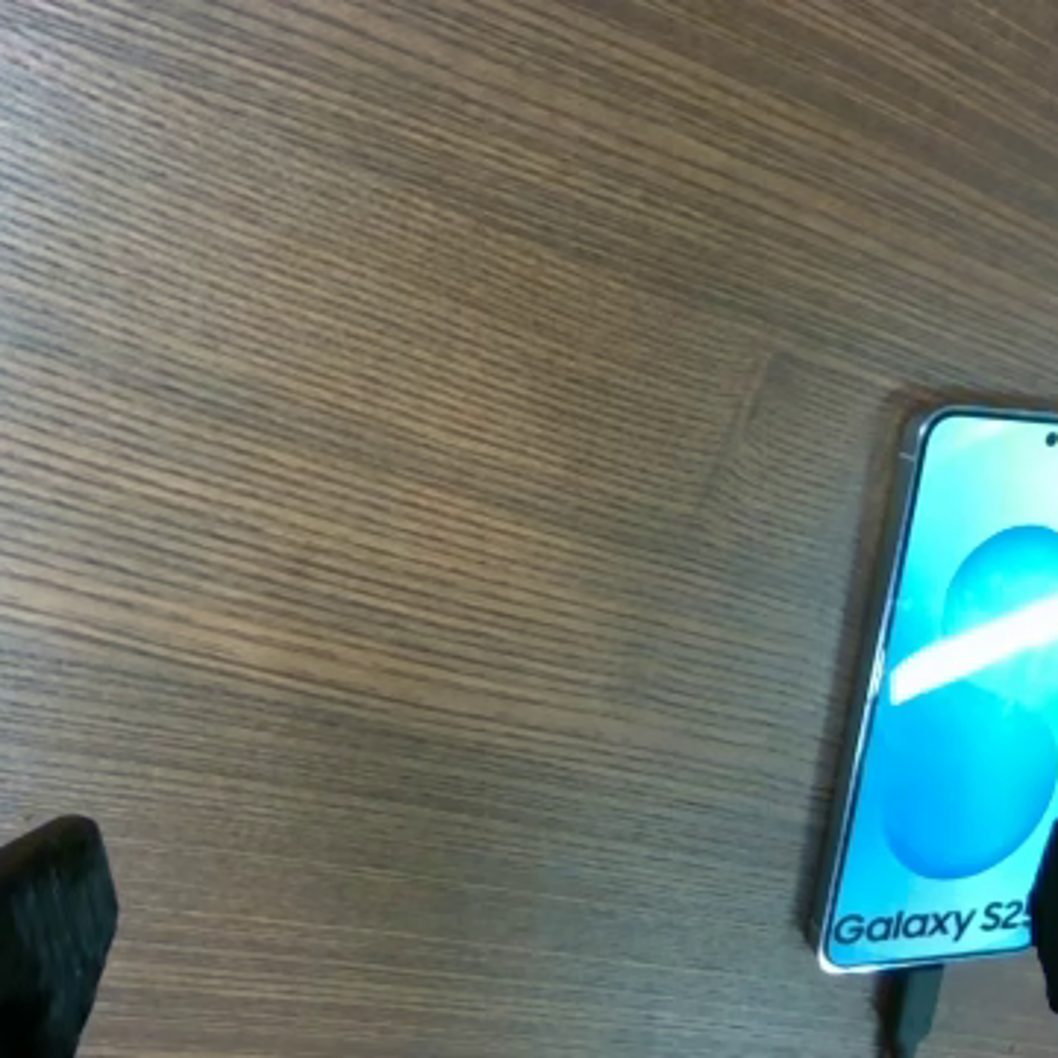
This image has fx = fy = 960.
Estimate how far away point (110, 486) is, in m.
0.175
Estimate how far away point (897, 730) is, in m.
0.231
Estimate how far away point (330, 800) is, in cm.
20.2
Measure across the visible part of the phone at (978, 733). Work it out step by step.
Physical size ~ 14.5 cm
Edge pixels: (933, 961), (1043, 411)
Size in pixels = sqrt((1043 - 933)**2 + (961 - 411)**2) = 561 px
